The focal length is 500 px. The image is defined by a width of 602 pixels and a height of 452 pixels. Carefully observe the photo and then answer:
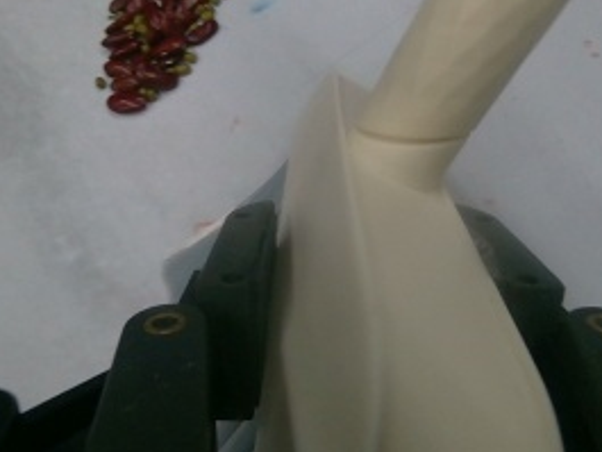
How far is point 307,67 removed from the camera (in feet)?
0.67

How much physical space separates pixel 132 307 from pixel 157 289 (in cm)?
1.1

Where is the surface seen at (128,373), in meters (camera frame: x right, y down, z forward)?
(-0.021, 0.018, 0.061)

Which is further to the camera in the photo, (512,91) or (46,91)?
(46,91)

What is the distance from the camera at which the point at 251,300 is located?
0.247 ft

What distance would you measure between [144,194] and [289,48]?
8.5 centimetres

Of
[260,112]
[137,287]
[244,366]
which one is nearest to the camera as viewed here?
[244,366]

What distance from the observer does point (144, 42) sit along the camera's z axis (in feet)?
0.70

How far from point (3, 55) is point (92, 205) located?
92 millimetres

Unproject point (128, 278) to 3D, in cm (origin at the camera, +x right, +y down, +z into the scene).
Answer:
(-6.2, 1.9, 18.0)

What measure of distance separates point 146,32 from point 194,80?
3.3 centimetres

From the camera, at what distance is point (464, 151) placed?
0.603ft

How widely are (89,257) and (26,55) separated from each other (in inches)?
4.13

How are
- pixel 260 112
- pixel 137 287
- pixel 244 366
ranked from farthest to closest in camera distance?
1. pixel 260 112
2. pixel 137 287
3. pixel 244 366

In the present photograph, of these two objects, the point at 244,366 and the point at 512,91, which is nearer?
the point at 244,366

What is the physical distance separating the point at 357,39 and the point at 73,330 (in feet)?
0.52

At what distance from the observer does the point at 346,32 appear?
208 millimetres

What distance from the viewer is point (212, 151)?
0.639 ft

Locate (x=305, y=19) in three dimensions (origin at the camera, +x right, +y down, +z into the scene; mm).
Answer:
(2, -89, 213)

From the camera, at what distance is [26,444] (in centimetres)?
6.0

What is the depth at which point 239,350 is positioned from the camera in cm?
7.2

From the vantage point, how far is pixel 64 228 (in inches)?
7.47

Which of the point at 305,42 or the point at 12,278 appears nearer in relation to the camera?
the point at 12,278
